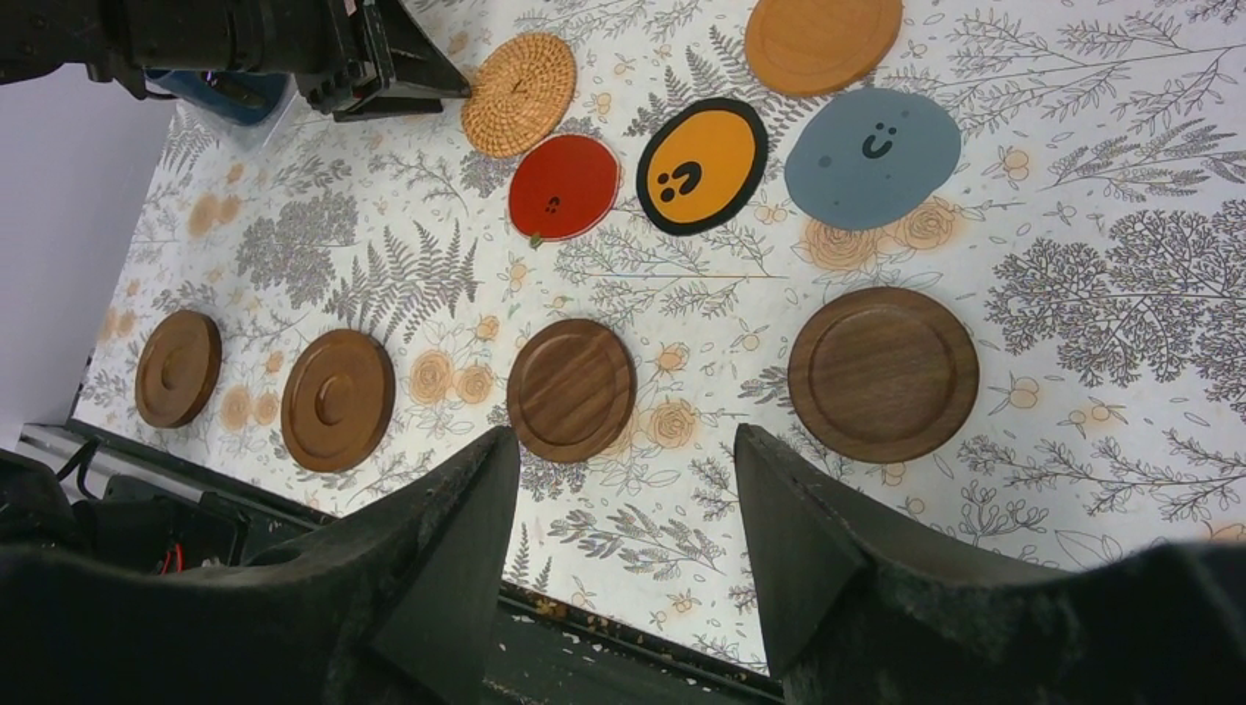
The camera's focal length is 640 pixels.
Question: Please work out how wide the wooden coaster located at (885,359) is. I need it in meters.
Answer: About 0.088 meters

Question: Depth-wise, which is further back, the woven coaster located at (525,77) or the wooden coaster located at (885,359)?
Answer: The woven coaster

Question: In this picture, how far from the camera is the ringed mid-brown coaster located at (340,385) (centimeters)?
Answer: About 48.1 centimeters

